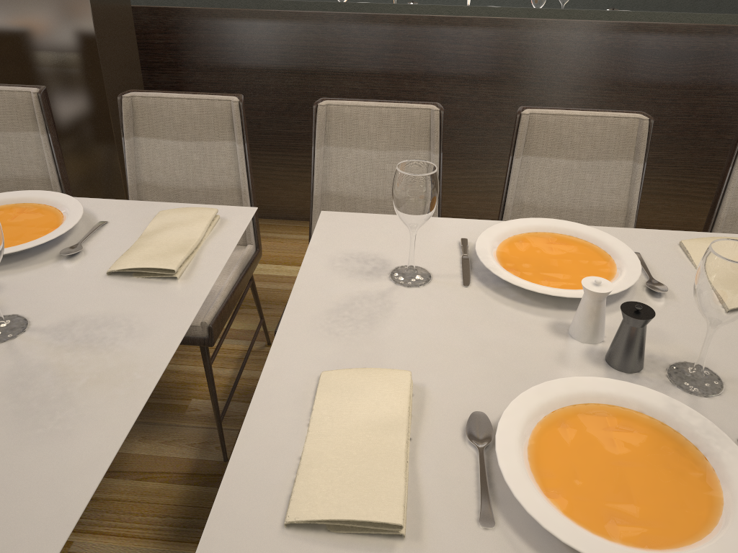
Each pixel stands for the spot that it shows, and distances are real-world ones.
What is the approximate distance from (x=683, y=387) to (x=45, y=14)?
2247 millimetres

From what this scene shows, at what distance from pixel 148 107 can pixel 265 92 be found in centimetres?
108

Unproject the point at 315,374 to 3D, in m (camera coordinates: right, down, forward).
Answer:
(-0.08, 0.19, 0.99)

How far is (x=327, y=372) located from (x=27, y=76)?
1.95 meters

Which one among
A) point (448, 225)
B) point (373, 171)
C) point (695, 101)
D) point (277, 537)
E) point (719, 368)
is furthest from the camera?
point (695, 101)

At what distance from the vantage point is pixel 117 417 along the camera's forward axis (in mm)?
905

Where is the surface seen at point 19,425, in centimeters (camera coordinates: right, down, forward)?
(-48, 24, 89)

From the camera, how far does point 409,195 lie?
1.12 m

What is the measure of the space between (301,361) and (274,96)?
2.06 metres

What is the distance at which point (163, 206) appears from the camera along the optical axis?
1.51 meters

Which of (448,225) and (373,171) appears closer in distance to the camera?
(448,225)

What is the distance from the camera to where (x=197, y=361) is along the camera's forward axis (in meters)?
2.20

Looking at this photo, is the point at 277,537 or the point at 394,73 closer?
the point at 277,537

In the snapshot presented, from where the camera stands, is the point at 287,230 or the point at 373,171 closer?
the point at 373,171

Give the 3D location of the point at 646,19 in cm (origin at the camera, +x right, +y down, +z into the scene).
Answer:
(117, -97, 269)

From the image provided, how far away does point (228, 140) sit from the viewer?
1851mm

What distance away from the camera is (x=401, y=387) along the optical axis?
3.07 feet

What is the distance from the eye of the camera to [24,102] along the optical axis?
1.86 meters

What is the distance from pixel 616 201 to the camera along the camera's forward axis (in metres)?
1.82

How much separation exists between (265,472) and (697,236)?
110 centimetres

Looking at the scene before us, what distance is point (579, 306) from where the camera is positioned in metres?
1.07

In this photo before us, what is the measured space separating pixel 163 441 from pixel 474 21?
1977mm

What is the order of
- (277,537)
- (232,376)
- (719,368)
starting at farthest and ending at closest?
(232,376) → (719,368) → (277,537)
